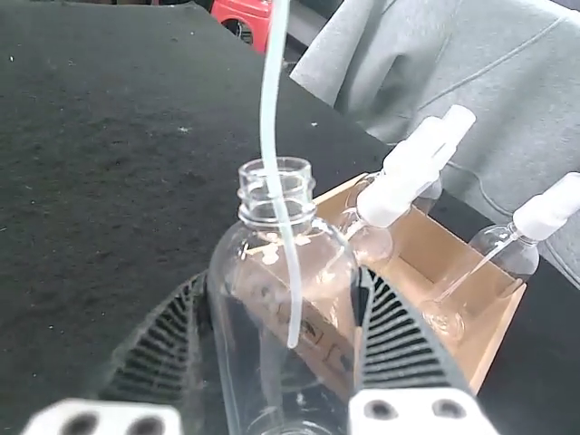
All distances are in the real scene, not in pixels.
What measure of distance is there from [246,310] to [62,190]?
0.243 m

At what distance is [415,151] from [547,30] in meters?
0.416

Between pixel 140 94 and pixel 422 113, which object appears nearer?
pixel 140 94

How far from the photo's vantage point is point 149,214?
30.4 cm

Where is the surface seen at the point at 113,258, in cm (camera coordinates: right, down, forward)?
(-11.2, 3.0, 27.0)

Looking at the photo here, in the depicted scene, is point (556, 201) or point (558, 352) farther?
point (558, 352)

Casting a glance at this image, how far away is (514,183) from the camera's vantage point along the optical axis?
56.4 centimetres

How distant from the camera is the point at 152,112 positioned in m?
0.400

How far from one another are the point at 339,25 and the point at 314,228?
551 millimetres

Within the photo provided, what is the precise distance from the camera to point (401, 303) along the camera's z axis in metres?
0.109

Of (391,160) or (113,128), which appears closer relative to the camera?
(391,160)

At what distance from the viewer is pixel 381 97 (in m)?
0.626

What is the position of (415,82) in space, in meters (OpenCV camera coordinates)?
(0.186, -0.185, 0.589)

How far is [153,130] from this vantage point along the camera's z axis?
38.1 centimetres

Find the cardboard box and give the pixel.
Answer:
(453, 263)

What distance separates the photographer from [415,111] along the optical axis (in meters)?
0.605

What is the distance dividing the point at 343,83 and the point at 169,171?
15.18 inches

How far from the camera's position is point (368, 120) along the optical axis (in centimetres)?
65.1

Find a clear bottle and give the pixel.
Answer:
[282,273]
